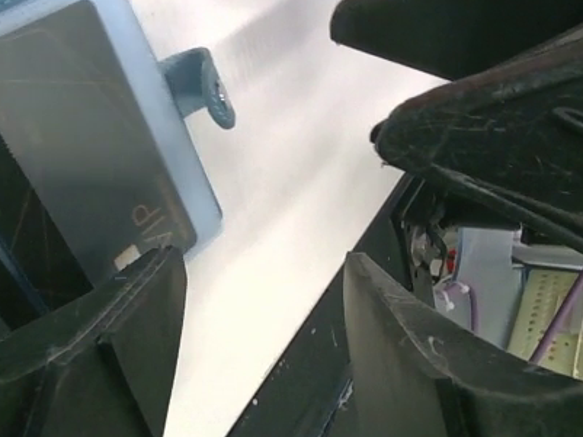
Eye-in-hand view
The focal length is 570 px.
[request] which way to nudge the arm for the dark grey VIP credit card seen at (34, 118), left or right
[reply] Left
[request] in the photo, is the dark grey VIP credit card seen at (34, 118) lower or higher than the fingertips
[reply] Higher
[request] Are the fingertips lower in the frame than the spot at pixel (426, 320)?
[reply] No
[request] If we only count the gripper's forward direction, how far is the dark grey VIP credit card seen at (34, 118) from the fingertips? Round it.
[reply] 3 centimetres
